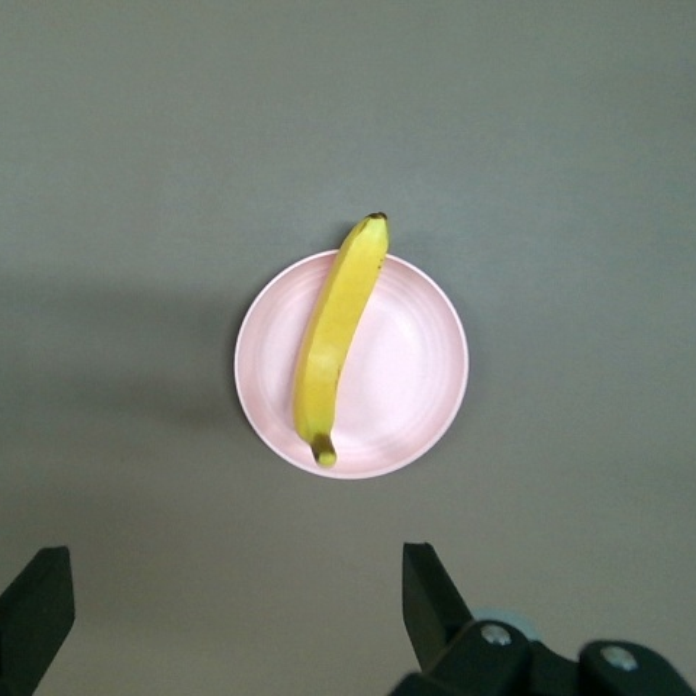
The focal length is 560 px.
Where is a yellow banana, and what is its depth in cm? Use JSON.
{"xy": [337, 338], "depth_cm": 44.4}
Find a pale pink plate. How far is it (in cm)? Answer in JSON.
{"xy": [416, 364], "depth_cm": 48.6}
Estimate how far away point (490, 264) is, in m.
0.482
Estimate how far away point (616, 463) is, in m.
0.501
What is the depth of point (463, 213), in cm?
47.8
